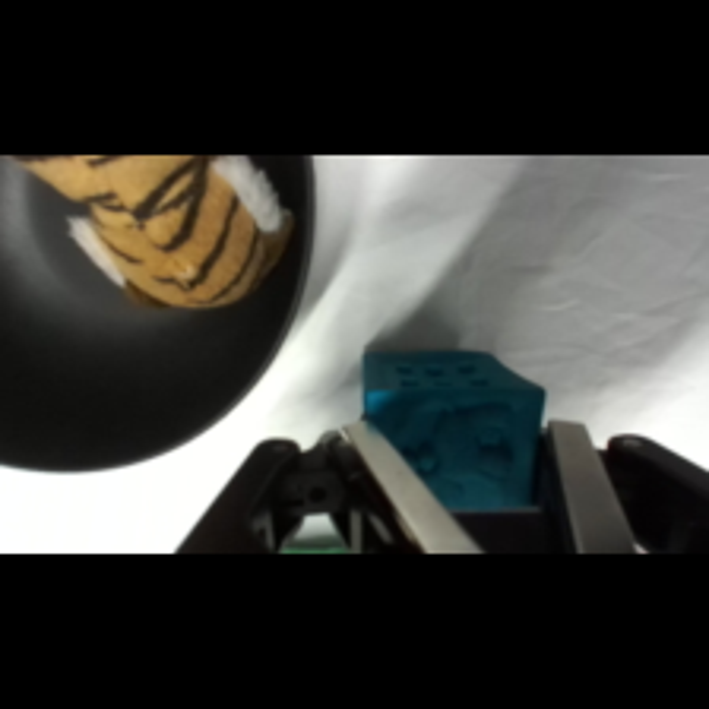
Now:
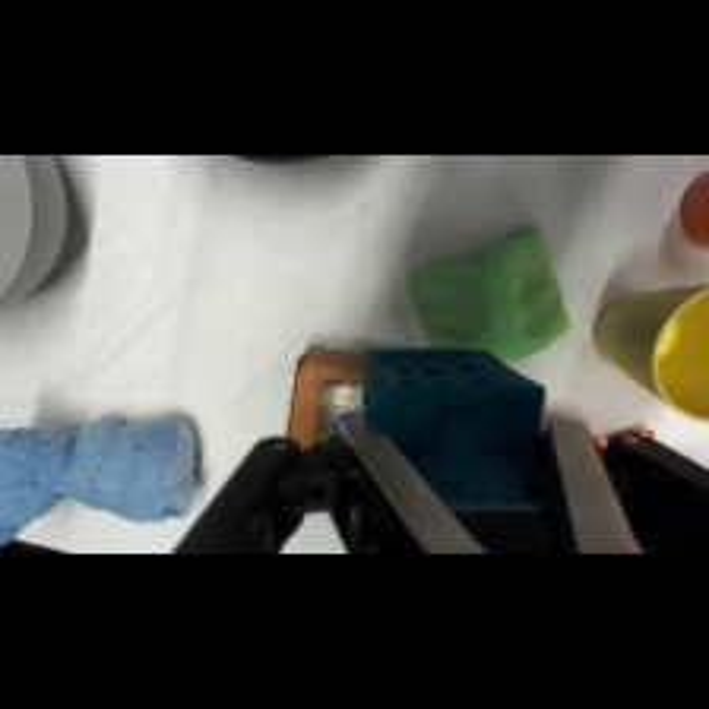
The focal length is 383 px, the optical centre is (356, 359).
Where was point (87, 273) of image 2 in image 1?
out of view
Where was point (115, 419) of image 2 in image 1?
out of view
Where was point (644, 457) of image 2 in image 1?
on the gripper
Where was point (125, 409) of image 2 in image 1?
out of view
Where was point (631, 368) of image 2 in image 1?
out of view
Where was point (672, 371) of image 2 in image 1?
out of view
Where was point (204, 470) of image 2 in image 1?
out of view
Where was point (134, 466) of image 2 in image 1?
out of view
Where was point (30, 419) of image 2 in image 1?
out of view
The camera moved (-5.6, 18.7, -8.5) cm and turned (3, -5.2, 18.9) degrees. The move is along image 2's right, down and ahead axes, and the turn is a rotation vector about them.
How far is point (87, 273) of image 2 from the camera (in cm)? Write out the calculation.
In image 1: out of view, so can't triangulate
Depth ≈ 30.0 cm
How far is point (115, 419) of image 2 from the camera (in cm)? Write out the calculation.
In image 1: out of view, so can't triangulate
Depth ≈ 31.0 cm
